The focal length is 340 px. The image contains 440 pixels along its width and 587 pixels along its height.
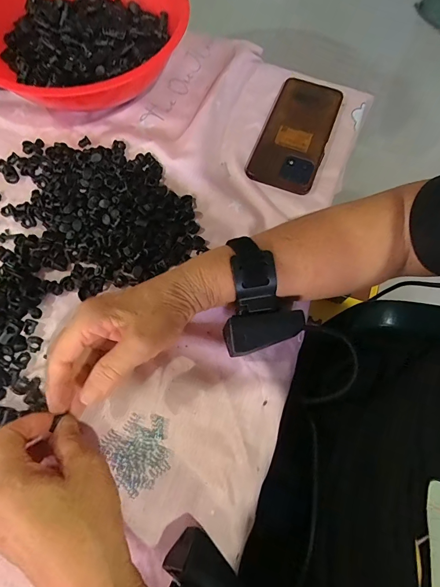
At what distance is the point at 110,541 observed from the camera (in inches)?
8.32

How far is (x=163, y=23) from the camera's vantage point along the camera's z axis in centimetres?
40.8

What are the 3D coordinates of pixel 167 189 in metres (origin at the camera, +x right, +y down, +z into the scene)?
(-0.058, -0.117, 0.379)

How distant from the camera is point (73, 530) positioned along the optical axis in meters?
0.210

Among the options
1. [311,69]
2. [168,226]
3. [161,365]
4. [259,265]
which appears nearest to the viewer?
[259,265]

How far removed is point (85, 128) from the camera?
40.7 centimetres

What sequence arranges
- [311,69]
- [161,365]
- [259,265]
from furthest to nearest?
1. [311,69]
2. [161,365]
3. [259,265]

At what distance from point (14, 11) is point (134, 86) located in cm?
20.9

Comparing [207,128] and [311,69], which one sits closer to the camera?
[207,128]

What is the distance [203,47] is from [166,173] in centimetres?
21.2

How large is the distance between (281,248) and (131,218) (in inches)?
6.36

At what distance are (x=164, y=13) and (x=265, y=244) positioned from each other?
13.41 inches

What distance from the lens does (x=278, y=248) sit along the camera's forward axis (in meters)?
0.293

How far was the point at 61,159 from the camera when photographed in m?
0.382

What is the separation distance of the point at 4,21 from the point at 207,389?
1.633 feet

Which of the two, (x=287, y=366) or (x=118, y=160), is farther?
(x=118, y=160)

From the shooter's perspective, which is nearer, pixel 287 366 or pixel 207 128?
pixel 287 366

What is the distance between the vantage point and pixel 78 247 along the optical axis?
0.350 metres

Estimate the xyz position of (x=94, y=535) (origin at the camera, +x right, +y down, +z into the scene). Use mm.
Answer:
(-74, 142, 210)

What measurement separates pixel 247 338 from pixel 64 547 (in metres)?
0.179

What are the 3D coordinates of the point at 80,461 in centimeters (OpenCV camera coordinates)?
(-9.4, 11.3, 23.7)

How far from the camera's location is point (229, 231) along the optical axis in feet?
1.192

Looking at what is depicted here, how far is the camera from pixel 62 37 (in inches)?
15.29
